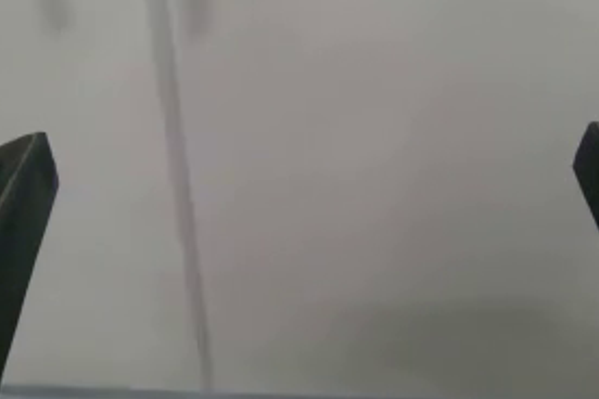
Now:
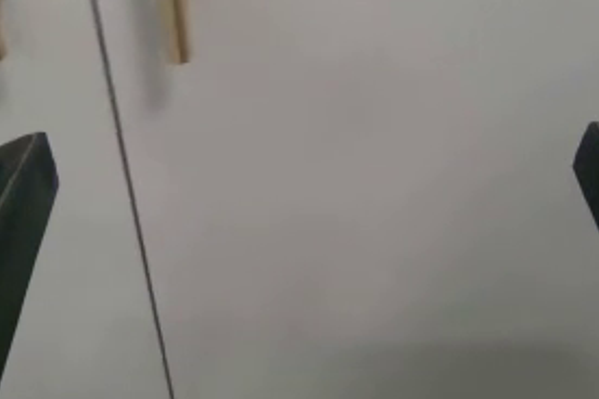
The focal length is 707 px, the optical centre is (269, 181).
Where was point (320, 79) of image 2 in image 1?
[341, 7]
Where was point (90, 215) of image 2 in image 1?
[137, 134]
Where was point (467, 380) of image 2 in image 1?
[469, 309]
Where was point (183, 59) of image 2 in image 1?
out of view
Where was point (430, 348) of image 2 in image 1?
[436, 274]
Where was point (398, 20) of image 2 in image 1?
out of view
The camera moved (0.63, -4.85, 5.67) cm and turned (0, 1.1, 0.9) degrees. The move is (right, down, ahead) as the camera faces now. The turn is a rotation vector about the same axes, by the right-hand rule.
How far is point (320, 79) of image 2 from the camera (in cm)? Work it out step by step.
Same point in image 1: (341, 7)
Lens distortion: small
Corrected for the turn = (341, 7) rotated by (0, -1.1, -0.9) degrees = (325, 6)
Disparity in y = 6 − 79 = -73 px
Pixels from centre = 6 − 181 = -175 px
Depth = (focal length × move down − pixels from centre × move ahead) ÷ disparity = (707 × (-4.85) − (-175) × 5.67) ÷ (-73) = (-3428.95 − (-992.25)) ÷ (-73) = -2436.7 ÷ (-73) = 33.4 cm
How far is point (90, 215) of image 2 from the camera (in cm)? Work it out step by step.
Same point in image 1: (137, 134)
Lens distortion: small
Corrected for the turn = (137, 134) rotated by (0, -1.1, -0.9) degrees = (122, 136)
Disparity in y = 136 − 215 = -79 px
Pixels from centre = 136 − 181 = -45 px
Depth = (focal length × move down − pixels from centre × move ahead) ÷ disparity = (707 × (-4.85) − (-45) × 5.67) ÷ (-79) = (-3428.95 − (-255.15)) ÷ (-79) = -3173.8 ÷ (-79) = 40.2 cm
